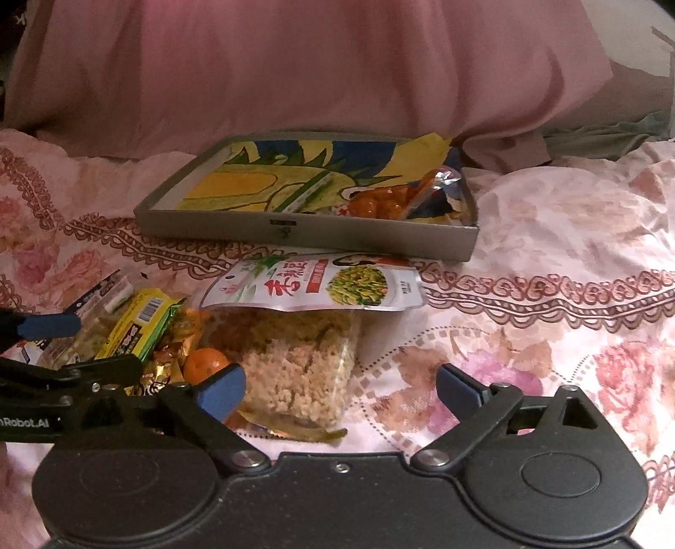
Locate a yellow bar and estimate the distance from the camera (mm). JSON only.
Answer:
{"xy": [135, 330], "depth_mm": 194}

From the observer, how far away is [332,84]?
0.439 m

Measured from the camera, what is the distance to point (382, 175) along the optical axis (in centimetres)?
39.4

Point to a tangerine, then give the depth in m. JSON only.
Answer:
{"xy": [205, 363], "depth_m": 0.183}

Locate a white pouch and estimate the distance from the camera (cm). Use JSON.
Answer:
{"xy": [321, 287], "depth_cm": 20.6}

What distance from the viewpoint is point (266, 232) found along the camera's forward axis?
0.886 feet

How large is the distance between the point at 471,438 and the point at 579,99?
0.487 metres

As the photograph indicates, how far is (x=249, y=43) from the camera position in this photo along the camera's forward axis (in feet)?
1.407

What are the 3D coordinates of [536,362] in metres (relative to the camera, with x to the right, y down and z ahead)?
(0.135, 0.049, 0.185)

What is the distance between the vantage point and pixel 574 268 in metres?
0.241

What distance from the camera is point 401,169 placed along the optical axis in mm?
403

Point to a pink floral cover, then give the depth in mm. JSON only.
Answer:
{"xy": [549, 296], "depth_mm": 222}

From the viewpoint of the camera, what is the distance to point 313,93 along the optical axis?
0.458 metres

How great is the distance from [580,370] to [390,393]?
0.466 feet

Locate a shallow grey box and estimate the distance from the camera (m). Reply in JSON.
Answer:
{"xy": [304, 235], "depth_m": 0.264}

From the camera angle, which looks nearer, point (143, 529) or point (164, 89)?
point (143, 529)

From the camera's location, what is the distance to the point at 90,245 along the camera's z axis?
30.9cm

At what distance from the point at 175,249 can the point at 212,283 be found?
0.104 m

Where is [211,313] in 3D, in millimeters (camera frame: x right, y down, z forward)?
(-100, 16, 229)

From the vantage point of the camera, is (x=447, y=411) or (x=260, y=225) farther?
(x=260, y=225)

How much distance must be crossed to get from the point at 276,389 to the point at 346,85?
0.466 meters

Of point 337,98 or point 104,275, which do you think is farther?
point 337,98

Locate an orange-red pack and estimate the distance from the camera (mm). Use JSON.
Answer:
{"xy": [380, 205], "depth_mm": 279}
